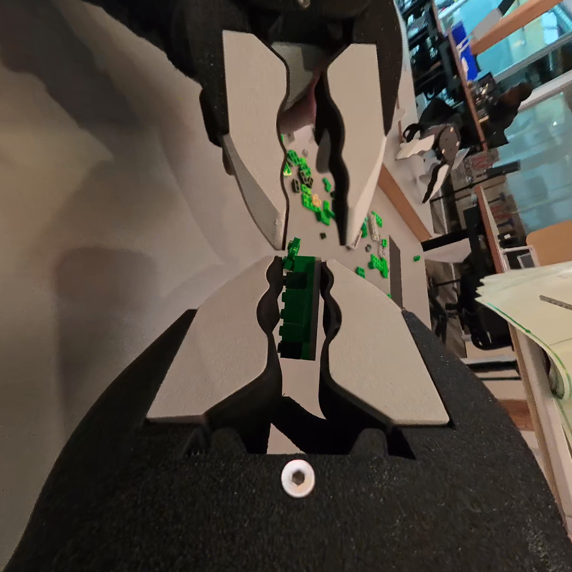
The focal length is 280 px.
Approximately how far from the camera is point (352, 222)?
0.456ft

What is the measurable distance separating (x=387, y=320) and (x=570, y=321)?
33.7 centimetres

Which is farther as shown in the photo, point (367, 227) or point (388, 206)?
point (388, 206)

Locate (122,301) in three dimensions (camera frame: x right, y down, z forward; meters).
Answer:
(-0.096, 0.009, 0.173)

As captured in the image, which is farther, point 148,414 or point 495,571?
point 148,414

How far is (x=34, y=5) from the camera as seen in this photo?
176 millimetres

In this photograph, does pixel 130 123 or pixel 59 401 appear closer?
pixel 59 401

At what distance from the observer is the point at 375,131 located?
0.132 m

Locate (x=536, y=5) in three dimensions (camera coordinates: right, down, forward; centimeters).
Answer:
(313.3, -351.1, 331.8)

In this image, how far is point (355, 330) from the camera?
0.085 metres

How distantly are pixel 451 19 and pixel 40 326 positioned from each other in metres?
7.285

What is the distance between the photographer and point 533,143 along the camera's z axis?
4.131m

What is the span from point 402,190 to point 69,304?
571 millimetres

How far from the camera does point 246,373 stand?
0.240 feet

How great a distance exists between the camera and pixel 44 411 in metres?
0.139

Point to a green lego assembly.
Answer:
(299,310)

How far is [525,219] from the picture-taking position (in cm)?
385.3

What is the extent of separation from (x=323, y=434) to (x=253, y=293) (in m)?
0.121
